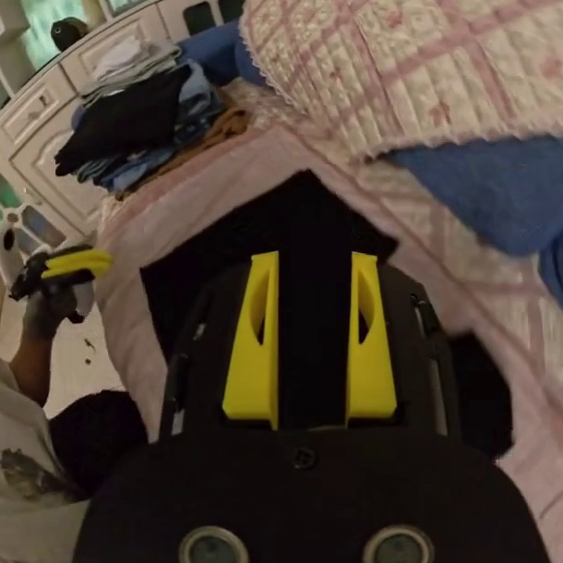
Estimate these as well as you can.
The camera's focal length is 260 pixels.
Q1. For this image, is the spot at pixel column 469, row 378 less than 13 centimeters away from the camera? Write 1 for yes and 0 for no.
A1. 0

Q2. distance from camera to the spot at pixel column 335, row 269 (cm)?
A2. roughly 38.2 centimeters

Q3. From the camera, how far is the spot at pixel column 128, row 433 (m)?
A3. roughly 0.361 meters

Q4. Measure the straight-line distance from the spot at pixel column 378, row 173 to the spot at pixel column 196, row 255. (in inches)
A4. roughly 15.5 inches

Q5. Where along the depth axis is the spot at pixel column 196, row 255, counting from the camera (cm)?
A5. roughly 47.4 centimeters

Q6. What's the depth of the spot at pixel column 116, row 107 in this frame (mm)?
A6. roughly 560 millimeters

